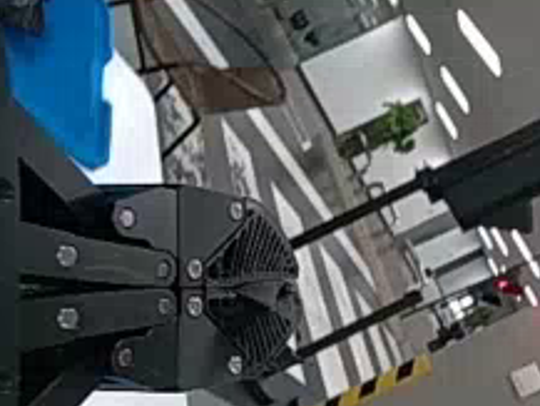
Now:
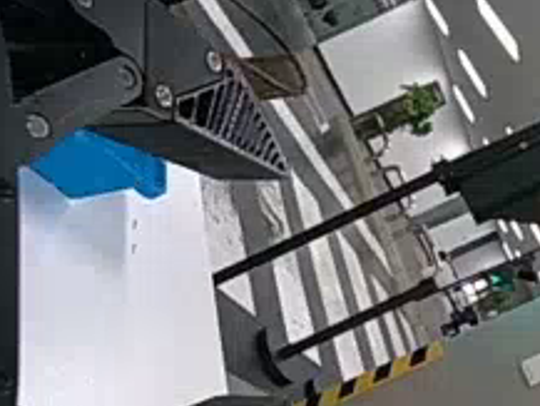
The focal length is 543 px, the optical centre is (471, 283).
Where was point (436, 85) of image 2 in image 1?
[419, 103]
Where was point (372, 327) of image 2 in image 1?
[356, 342]
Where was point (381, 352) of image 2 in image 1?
[367, 368]
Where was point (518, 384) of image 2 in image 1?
[508, 397]
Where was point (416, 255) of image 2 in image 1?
[401, 271]
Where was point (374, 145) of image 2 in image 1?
[357, 163]
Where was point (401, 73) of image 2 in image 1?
[384, 90]
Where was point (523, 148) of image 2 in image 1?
[509, 153]
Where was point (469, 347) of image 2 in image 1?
[456, 359]
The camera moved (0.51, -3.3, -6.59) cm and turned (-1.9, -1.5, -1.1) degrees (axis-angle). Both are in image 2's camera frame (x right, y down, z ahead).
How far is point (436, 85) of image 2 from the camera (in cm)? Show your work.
Match in image 1: (419, 103)
Lens distortion: small
Without the rotation = (419, 103) rotated by (1.9, 1.5, 1.1) degrees = (436, 82)
Parallax in y = 82 - 85 = -3 px, too small to triangulate
Estimated depth ≈ 820.7 cm
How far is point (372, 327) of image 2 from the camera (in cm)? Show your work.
Match in image 1: (356, 342)
Lens distortion: small
Without the rotation = (356, 342) rotated by (1.9, 1.5, 1.1) degrees = (370, 322)
Parallax in y = 322 - 327 = -5 px, too small to triangulate
Estimated depth ≈ 498.7 cm
